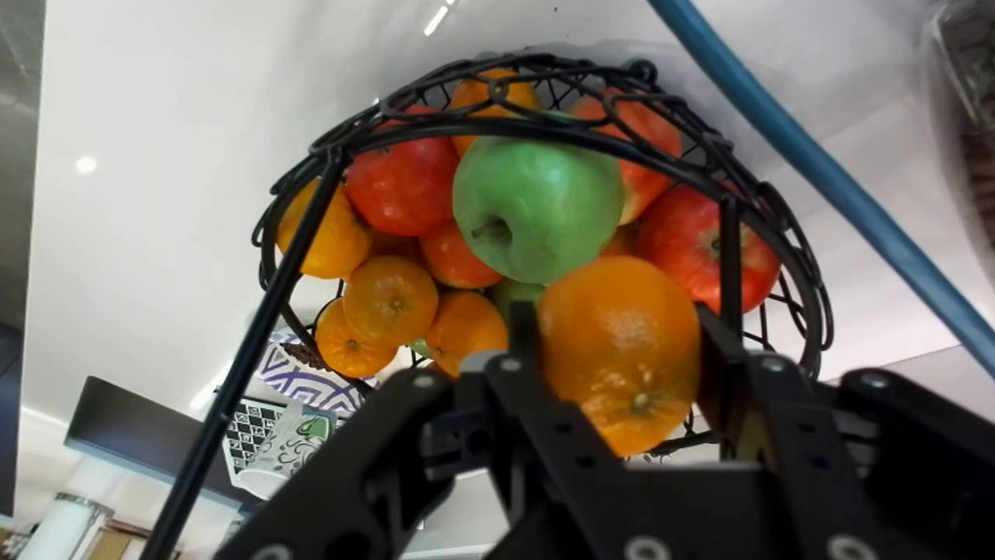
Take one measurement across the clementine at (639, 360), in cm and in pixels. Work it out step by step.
True size ~ 4.8 cm
Opposite edges: (559, 280), (689, 411)
Size in pixels = sqrt((689 - 559)**2 + (411 - 280)**2) = 185 px
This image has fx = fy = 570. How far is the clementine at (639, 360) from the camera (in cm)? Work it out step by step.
Depth = focal length * true size / size in pixels = 570 * 4.8 / 185 = 14.8 cm
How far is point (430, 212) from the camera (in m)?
0.304
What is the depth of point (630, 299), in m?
0.146
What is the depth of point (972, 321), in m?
0.159
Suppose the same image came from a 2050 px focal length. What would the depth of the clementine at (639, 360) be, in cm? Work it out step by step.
Depth = focal length * true size / size in pixels = 2050 * 4.8 / 185 = 53.2 cm
